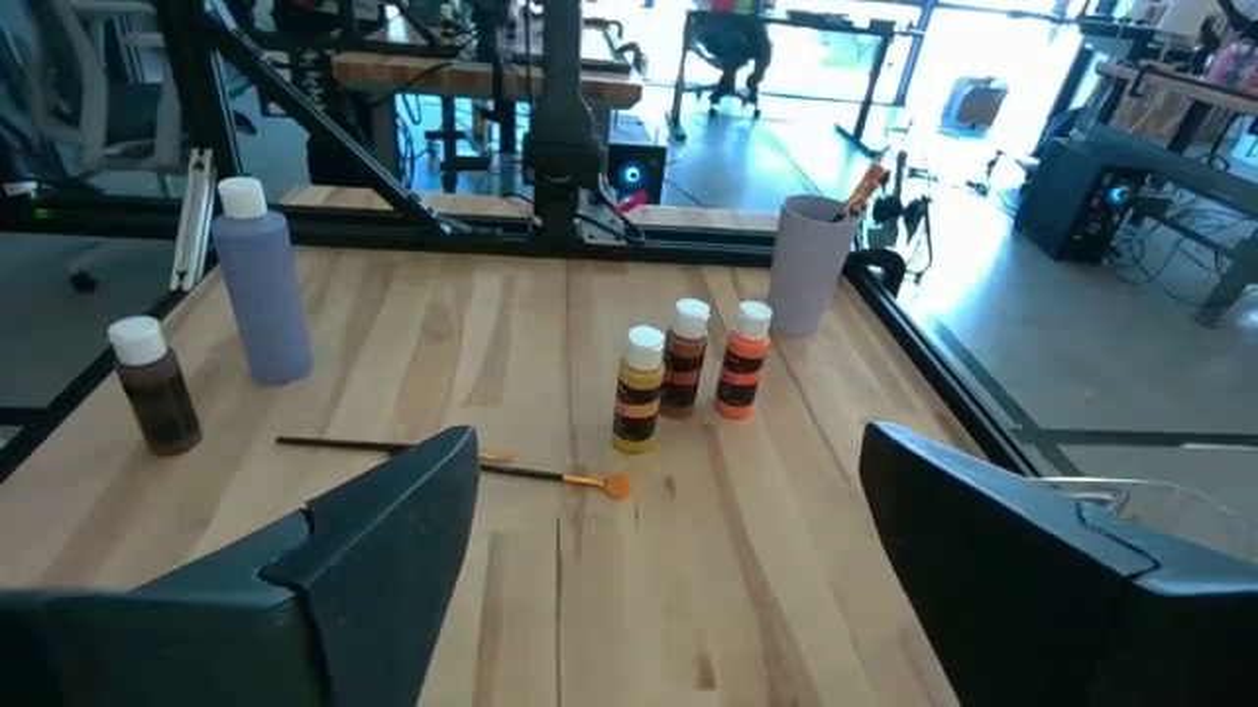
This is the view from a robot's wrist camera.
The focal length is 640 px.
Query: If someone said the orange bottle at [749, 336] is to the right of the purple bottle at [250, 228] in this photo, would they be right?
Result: yes
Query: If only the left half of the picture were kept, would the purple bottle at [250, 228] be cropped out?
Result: no
